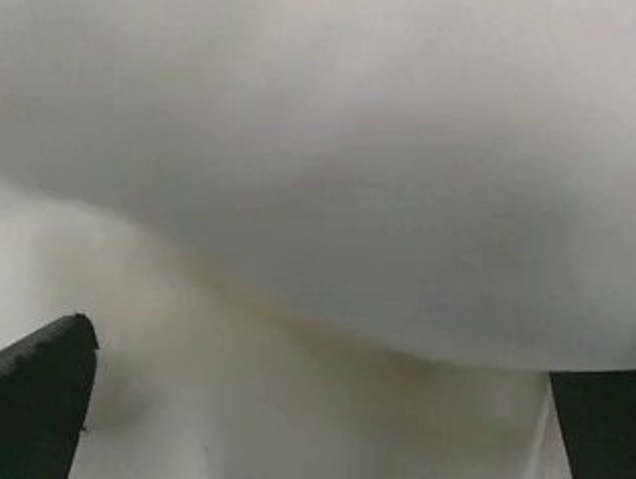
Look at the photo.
Measured from the camera, the spot at (540, 13) is 10.2 centimeters away.
Between the spot at (404, 209) and the spot at (540, 13), the distance is 3.3 centimeters.
The vector from the spot at (206, 184) to the spot at (184, 199) has a length of 0.6 centimeters.
The photo places the spot at (489, 9) at a depth of 10.3 centimeters.
The spot at (404, 209) is at a depth of 11.2 centimeters.
From the viewpoint of this photo, the spot at (184, 199) is 12.6 centimeters away.
From the lens, the spot at (206, 184) is about 12.2 centimeters away.
The spot at (144, 71) is at a depth of 12.1 centimeters.
